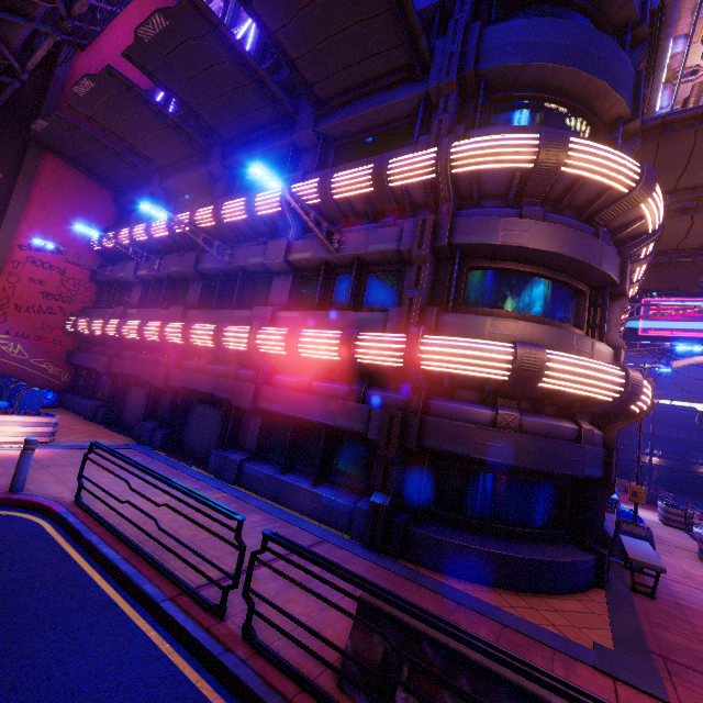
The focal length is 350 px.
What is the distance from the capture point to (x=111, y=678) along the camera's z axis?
142 inches

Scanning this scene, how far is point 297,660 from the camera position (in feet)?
13.3

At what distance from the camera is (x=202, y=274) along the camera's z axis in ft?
46.8

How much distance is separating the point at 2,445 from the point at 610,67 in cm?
1879

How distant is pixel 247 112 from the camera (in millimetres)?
12867

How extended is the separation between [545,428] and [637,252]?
597 centimetres

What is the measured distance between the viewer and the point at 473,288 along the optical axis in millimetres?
8648

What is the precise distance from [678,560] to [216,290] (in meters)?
17.8

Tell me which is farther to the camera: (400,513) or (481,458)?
(400,513)

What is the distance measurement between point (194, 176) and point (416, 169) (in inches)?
471

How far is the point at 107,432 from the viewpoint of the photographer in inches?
563

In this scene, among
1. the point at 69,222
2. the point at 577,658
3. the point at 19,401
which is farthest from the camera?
the point at 69,222

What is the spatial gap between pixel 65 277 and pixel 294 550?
70.9 ft

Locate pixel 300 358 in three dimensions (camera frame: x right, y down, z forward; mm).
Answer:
(-1401, 196, 9641)

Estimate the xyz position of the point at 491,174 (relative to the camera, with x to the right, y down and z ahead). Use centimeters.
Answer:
(320, -406, 804)

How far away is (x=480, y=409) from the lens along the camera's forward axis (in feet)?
24.9

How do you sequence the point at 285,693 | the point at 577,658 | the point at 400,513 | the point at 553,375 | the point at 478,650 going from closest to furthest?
the point at 478,650, the point at 285,693, the point at 577,658, the point at 553,375, the point at 400,513

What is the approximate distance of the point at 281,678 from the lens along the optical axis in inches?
148

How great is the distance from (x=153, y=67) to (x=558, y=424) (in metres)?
16.1

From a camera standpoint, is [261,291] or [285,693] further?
[261,291]

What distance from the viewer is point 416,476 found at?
7.93 meters

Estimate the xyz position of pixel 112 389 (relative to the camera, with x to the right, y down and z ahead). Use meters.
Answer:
(-11.21, 1.78, 16.50)

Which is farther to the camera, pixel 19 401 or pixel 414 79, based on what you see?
pixel 19 401
